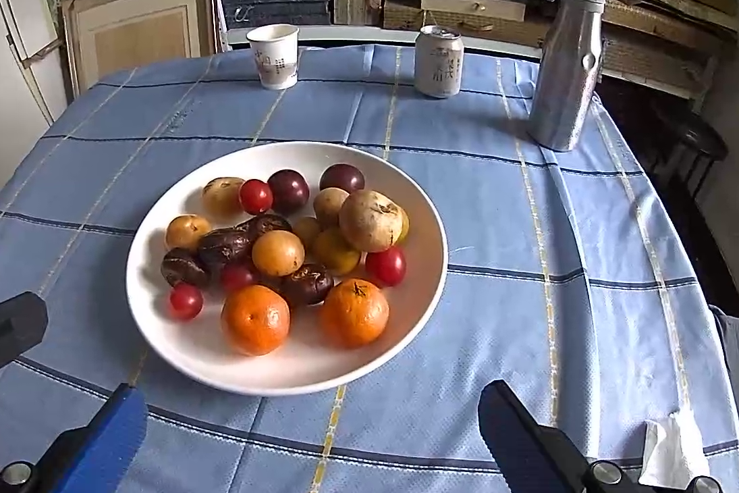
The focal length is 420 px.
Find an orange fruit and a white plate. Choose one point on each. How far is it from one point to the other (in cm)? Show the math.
Orange fruit: at (253, 313), depth ~ 26.6 cm
White plate: at (306, 365), depth ~ 28.2 cm
Gap in the image plane ~ 5.0 cm
Depth gap = 28.2 - 26.6 = 1.6 cm
Straight-line distance = sqrt(gap in the image plane**2 + depth gap**2) = sqrt(5.0**2 + 1.6**2) = 5.2 cm
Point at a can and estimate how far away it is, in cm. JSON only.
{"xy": [437, 57], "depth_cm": 46.6}
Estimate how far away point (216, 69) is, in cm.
62.3
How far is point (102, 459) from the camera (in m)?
0.081
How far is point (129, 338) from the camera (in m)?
0.318
